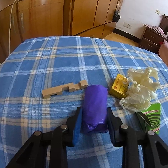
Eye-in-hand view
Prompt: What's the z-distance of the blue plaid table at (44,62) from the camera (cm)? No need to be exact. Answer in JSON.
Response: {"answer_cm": 19}

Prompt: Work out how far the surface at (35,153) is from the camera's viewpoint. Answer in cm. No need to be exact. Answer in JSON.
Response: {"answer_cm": 4}

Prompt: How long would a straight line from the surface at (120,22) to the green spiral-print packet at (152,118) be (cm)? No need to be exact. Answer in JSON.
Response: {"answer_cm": 219}

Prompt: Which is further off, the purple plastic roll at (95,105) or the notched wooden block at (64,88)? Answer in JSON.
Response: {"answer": "notched wooden block"}

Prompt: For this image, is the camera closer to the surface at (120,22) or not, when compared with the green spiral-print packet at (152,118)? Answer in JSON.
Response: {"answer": false}

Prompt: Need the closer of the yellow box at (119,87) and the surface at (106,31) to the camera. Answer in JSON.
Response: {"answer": "yellow box at (119,87)"}

